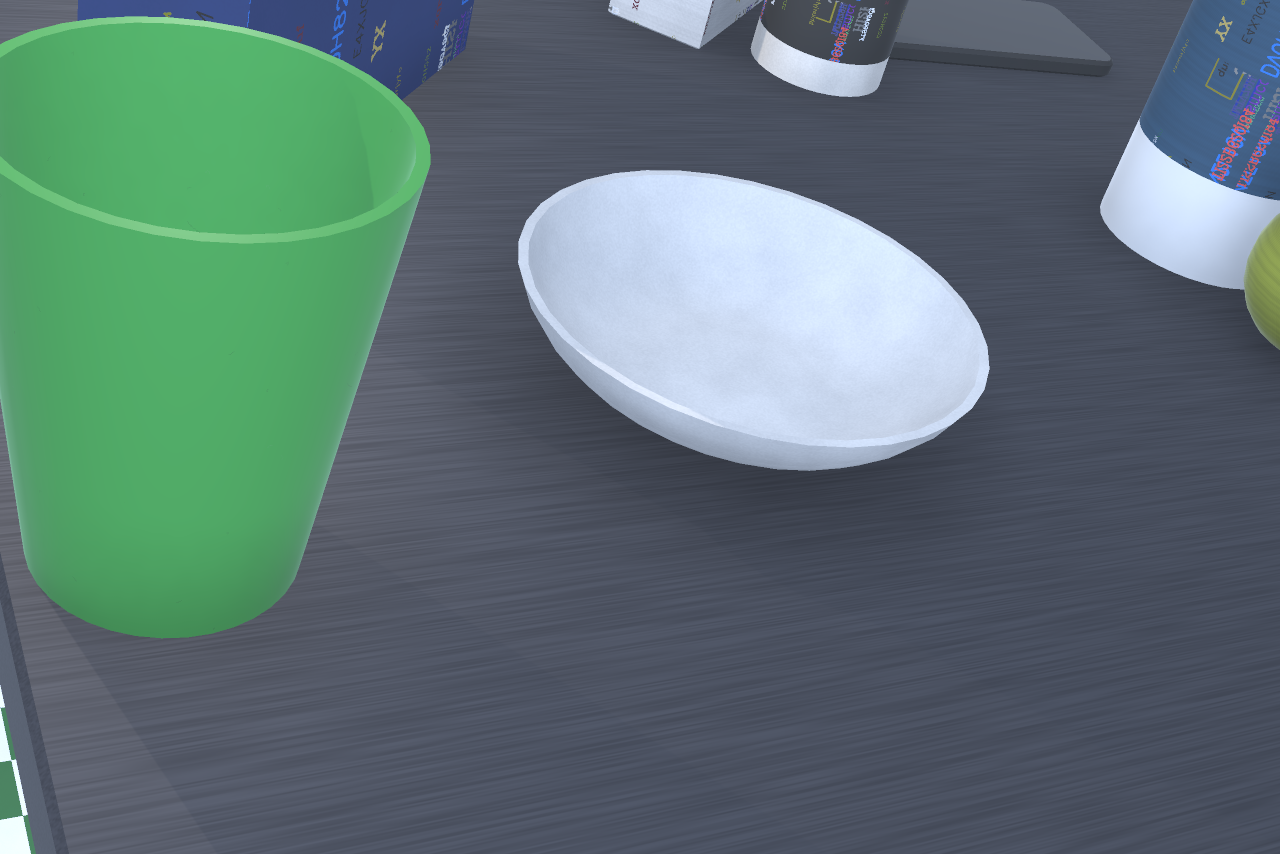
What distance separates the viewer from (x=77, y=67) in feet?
1.153

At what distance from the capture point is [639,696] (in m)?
0.391

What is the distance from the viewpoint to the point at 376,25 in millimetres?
553

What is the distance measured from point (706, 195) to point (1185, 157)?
0.670 ft

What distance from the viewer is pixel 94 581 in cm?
35.9

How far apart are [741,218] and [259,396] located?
0.251 meters

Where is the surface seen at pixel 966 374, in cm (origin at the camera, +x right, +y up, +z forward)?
(9.7, 1.6, 48.9)

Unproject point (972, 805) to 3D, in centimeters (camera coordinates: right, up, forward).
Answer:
(7.8, -8.9, 38.9)

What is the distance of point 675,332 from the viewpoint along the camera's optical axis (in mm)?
516

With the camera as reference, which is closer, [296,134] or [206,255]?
[206,255]

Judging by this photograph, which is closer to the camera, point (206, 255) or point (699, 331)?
point (206, 255)

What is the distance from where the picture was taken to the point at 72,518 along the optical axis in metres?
0.348

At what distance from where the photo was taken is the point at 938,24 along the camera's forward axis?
77.8 cm

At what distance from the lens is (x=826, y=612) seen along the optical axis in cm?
43.2

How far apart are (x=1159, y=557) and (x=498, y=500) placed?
0.199 m

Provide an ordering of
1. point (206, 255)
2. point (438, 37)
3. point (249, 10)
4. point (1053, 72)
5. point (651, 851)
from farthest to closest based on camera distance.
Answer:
1. point (1053, 72)
2. point (438, 37)
3. point (249, 10)
4. point (651, 851)
5. point (206, 255)

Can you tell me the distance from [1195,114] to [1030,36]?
0.193 m
